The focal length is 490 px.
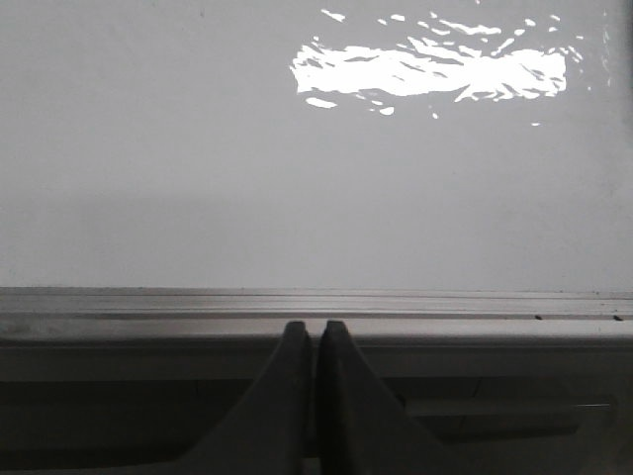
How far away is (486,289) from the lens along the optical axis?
0.188m

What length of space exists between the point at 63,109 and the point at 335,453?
0.159 meters

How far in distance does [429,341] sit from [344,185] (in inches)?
2.57

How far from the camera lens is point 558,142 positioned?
0.200 metres

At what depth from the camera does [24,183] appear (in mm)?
177

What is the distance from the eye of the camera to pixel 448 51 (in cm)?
20.0

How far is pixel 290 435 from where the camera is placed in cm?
6.9

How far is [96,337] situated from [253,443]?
0.110 meters

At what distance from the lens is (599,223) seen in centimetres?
19.6

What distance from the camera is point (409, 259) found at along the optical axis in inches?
7.35

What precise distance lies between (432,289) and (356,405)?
4.49 inches

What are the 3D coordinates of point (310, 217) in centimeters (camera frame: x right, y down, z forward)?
(-0.3, 0.0, 18.5)

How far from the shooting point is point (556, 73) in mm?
204

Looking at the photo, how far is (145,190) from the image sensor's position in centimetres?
18.0

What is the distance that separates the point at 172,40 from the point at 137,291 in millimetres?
96

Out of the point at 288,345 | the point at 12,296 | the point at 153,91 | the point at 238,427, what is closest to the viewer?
the point at 238,427

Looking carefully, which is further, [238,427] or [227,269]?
[227,269]

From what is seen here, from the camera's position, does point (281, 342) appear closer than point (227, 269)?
Yes

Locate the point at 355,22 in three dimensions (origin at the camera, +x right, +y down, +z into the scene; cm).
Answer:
(1.6, -7.9, 19.8)

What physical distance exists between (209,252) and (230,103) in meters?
0.058

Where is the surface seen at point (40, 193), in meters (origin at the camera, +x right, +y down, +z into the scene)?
(-0.099, -0.009, 0.177)

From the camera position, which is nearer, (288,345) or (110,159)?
(288,345)

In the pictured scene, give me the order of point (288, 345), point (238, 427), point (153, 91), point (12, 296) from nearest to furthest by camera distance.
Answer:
point (238, 427)
point (288, 345)
point (12, 296)
point (153, 91)
